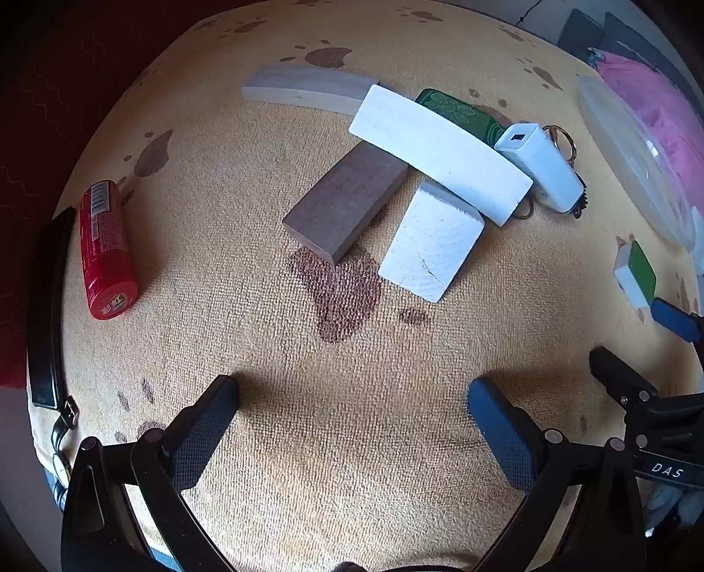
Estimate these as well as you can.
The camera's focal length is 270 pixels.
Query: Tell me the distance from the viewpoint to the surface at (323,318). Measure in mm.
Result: approximately 120 millimetres
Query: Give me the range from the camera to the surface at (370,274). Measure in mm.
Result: approximately 125 millimetres
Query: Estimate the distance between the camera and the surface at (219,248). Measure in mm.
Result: approximately 128 millimetres
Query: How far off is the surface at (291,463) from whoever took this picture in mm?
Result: approximately 106 millimetres
